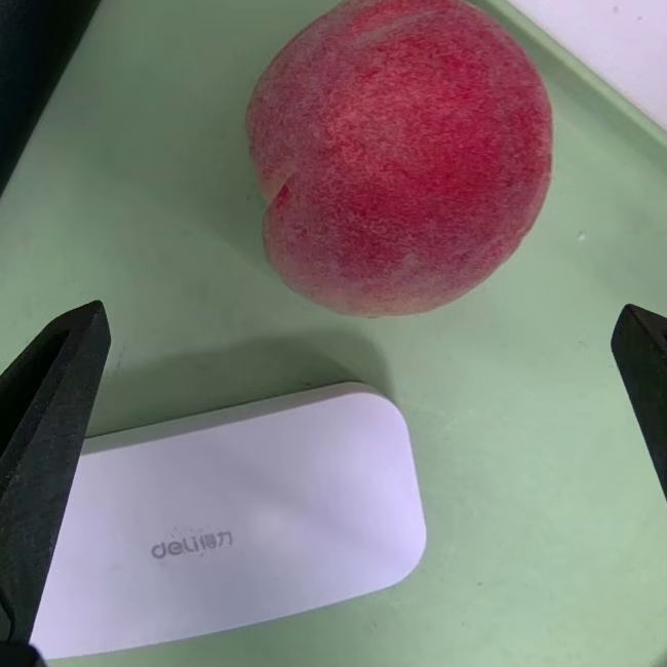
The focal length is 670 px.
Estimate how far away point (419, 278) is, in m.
0.140
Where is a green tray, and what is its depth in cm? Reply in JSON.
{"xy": [561, 557], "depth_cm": 22.2}
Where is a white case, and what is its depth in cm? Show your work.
Position in the image: (256, 526)
Opposite edges: (194, 416), (240, 626)
Size in the image = √((240 − 194)² + (626 − 416)²) = 215 px
True size ≈ 6.1 cm
Distance from the camera = focal length × true size / size in the image = 670 × 6.1 / 215 = 19.0 cm
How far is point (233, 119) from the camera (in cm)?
18.7
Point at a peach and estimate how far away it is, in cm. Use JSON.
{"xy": [401, 152], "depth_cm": 12.6}
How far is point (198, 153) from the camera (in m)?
0.189
